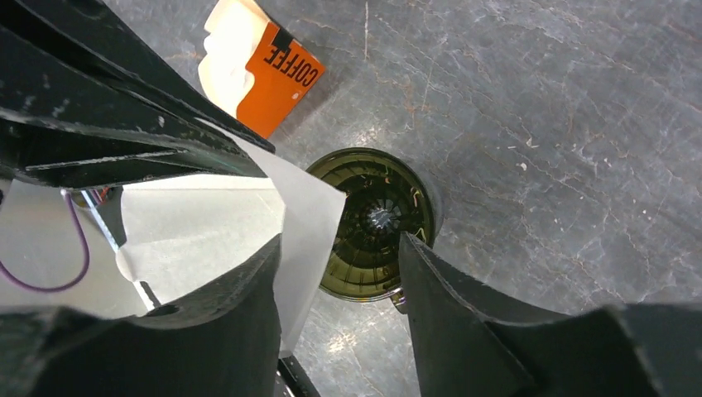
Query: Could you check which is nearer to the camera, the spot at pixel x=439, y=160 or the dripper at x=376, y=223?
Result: the dripper at x=376, y=223
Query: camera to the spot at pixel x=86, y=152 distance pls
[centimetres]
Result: 11.9 centimetres
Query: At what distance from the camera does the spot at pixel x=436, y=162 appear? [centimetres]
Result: 39.6 centimetres
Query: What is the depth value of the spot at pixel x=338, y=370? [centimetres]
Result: 43.5 centimetres
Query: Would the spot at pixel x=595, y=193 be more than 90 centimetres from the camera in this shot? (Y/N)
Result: N
